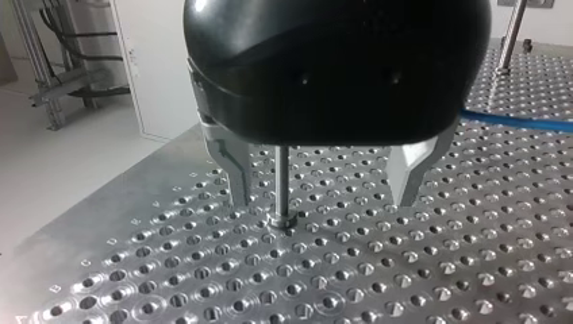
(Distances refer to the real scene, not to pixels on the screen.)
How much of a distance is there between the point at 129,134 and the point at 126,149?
0.12 metres

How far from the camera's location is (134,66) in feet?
5.14

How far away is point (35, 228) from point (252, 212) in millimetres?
1268

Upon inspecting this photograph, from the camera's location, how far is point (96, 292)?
0.21 meters

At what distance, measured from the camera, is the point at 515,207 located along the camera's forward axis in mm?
273

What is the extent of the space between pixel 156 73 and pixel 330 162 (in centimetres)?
138.2

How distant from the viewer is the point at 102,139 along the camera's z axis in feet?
5.67

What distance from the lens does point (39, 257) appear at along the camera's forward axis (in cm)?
23.4

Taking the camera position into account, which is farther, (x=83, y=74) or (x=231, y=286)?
(x=83, y=74)

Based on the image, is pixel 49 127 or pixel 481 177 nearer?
pixel 481 177

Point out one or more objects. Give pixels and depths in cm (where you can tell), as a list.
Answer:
- upright post (281, 182): 24.3 cm
- blue cable (520, 122)

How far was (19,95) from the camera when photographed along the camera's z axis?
2.12 m

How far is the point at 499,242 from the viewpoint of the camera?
24.5 centimetres

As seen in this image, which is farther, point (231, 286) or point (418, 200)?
point (418, 200)

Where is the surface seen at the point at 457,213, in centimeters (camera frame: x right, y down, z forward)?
(10.8, 2.6, 26.8)

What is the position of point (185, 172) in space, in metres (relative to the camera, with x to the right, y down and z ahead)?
(-0.079, -0.002, 0.310)

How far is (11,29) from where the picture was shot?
2.05 m

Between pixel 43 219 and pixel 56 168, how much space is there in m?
0.31
